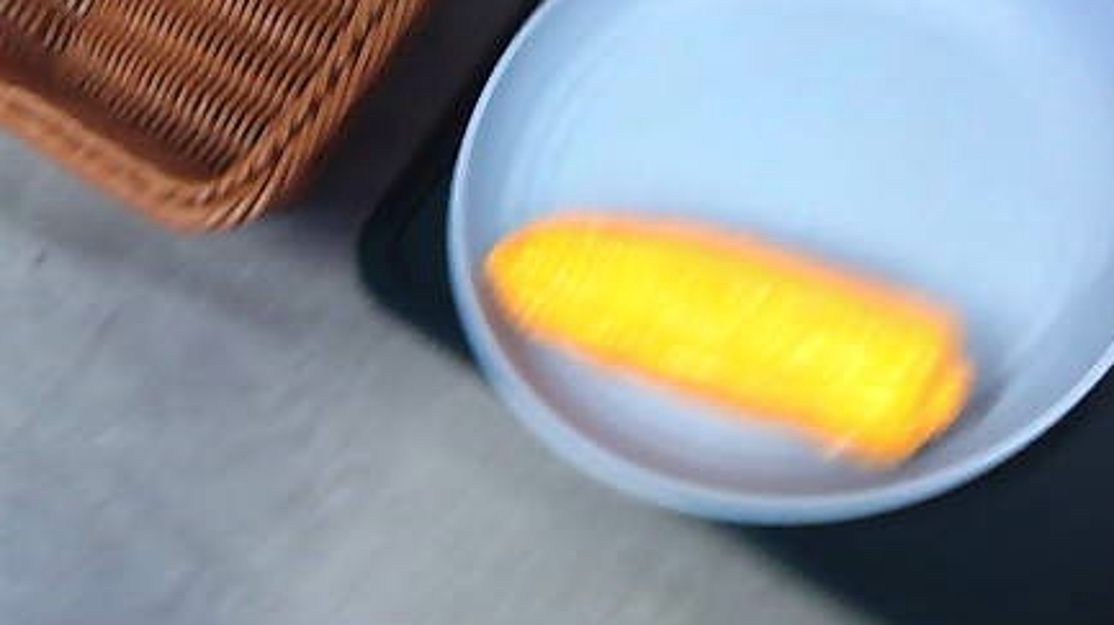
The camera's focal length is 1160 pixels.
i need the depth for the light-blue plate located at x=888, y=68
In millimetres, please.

Approximately 359 mm.

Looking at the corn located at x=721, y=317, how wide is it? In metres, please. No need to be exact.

Approximately 0.05 m.

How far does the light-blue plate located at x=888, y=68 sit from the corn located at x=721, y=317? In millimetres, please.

Approximately 115 mm.

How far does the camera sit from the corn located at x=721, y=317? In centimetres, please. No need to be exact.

Approximately 31 cm.

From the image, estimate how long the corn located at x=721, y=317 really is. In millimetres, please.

Approximately 134 mm.

